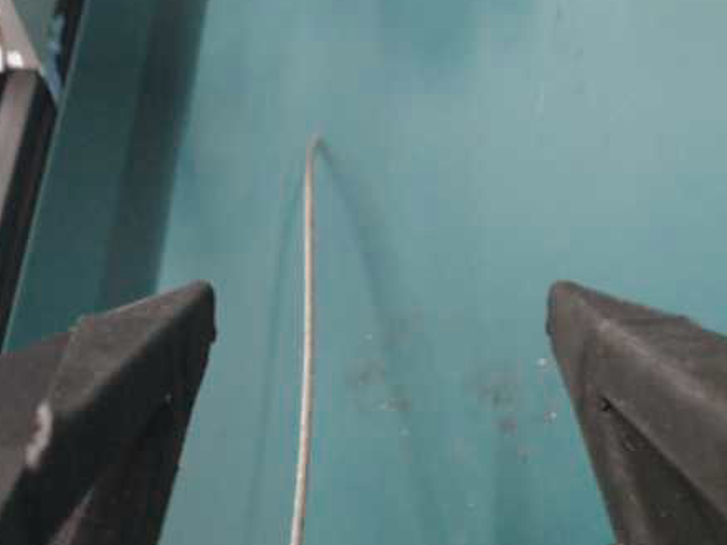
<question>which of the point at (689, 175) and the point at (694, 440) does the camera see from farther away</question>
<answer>The point at (689, 175).</answer>
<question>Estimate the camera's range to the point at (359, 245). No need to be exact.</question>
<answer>About 0.27 m.</answer>
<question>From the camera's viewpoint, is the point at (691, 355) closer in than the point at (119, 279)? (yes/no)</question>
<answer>Yes.</answer>
